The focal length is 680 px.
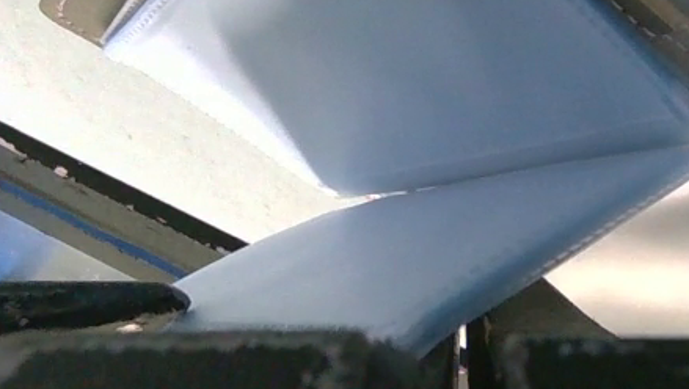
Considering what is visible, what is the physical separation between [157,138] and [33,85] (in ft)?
0.15

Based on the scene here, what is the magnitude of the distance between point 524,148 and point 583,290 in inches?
2.26

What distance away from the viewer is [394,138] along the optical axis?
0.12 metres

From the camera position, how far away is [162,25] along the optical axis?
127 mm

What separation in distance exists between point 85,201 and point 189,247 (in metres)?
0.06

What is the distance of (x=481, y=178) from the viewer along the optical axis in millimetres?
123

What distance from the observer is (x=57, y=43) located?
0.625 feet

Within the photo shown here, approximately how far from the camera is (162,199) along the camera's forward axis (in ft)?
0.87

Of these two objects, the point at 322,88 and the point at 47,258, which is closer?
the point at 322,88

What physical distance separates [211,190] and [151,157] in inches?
0.87

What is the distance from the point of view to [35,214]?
375 mm

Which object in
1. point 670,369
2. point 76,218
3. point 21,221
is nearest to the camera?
point 670,369

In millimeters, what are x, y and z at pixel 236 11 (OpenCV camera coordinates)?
(-17, -30, 113)

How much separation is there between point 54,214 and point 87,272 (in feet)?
0.40

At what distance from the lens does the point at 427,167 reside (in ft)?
0.42

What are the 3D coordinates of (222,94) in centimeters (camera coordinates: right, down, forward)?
(-2.4, -2.0, 13.9)

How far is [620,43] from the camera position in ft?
0.27

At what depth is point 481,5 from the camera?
3.44 inches

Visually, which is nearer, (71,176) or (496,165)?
(496,165)

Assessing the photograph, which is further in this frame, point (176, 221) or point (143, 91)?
point (176, 221)

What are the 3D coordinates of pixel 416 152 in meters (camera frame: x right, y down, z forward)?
(0.014, -0.008, 0.127)

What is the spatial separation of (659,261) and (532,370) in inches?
4.16

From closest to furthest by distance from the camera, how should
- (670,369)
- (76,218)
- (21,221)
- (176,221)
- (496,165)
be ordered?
1. (670,369)
2. (496,165)
3. (176,221)
4. (76,218)
5. (21,221)
